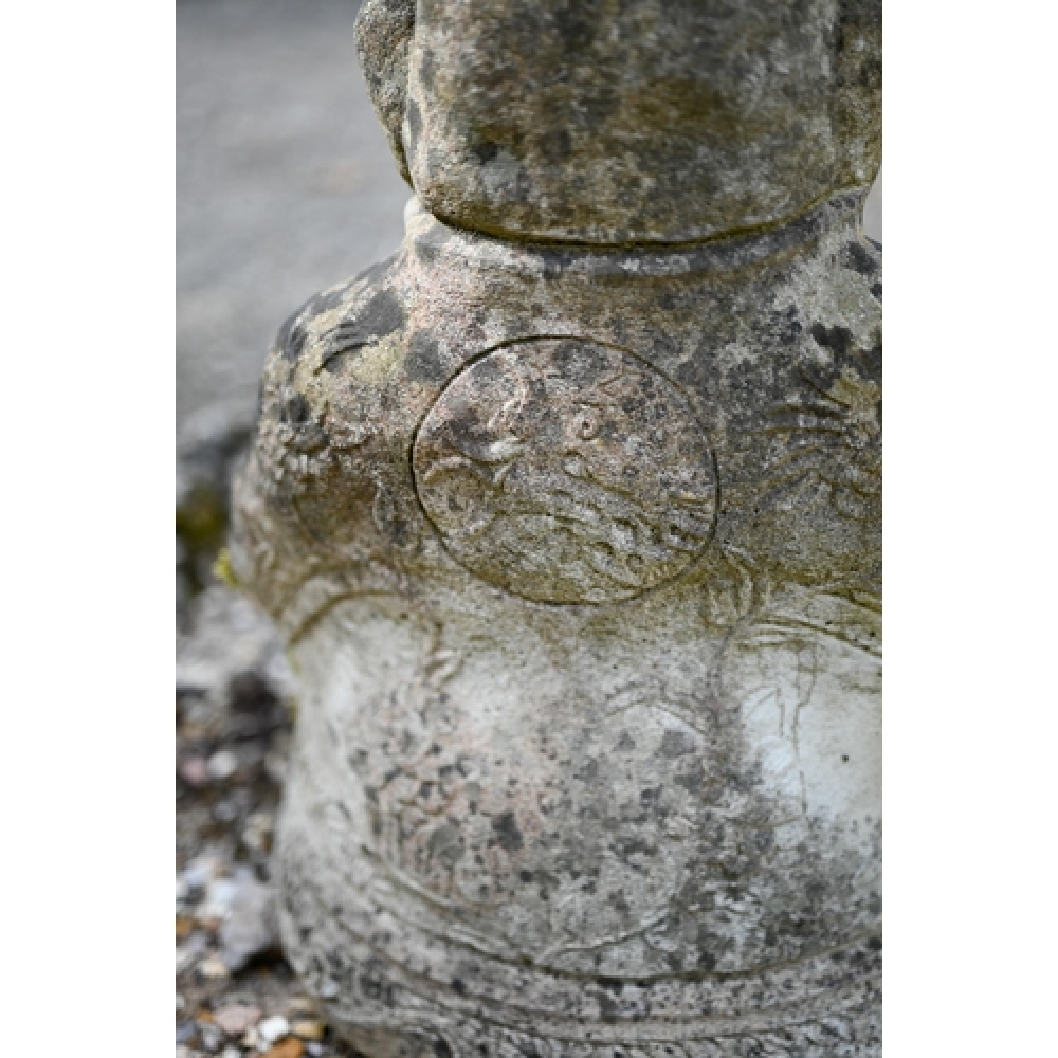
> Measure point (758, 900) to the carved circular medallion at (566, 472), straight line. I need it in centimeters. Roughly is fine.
That's roughly 16 centimeters.
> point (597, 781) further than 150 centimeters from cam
No.
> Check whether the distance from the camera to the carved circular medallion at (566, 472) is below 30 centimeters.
No.
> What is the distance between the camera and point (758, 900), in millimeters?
625 millimeters or so.
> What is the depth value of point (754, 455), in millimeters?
573 millimeters or so.
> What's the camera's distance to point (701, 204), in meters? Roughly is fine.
Approximately 0.55 meters.
